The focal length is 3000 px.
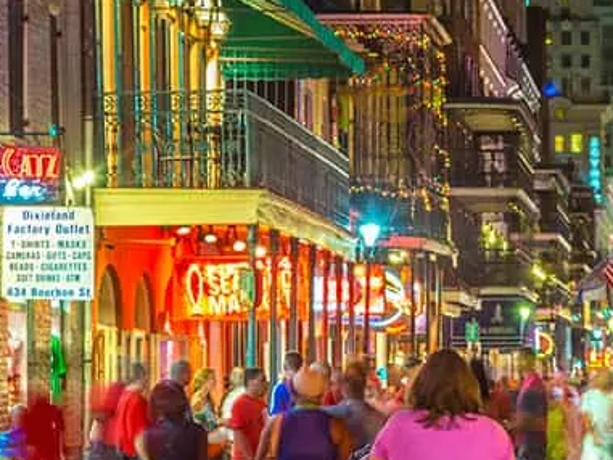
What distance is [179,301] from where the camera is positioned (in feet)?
120

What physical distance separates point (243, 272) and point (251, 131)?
2.78m

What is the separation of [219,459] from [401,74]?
30911 millimetres

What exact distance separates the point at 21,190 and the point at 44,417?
2.95m

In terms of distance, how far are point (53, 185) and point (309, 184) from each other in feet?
41.8

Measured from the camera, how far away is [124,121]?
114ft

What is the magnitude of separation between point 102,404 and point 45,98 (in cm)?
520

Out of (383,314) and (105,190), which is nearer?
(105,190)

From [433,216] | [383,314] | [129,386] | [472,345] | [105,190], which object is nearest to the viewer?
[129,386]

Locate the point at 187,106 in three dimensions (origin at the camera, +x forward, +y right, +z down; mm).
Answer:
(37908, -1498, -1551)

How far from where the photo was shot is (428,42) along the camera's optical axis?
185 ft

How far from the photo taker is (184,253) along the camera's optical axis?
121 ft

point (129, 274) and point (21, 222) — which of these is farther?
point (129, 274)

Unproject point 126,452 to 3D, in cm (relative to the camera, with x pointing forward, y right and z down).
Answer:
(2649, -158, 195)

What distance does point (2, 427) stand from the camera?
28.8 meters

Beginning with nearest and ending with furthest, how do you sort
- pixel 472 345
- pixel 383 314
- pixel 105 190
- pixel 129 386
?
1. pixel 129 386
2. pixel 105 190
3. pixel 383 314
4. pixel 472 345

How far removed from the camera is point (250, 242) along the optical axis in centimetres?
3287

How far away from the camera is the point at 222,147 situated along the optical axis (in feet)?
113

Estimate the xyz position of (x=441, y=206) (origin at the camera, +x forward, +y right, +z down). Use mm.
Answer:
(61700, 2777, -478)

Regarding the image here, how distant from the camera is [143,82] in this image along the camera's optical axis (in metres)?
36.7

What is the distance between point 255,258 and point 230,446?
648cm

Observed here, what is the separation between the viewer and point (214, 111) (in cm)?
3351

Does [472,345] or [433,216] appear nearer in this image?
[433,216]
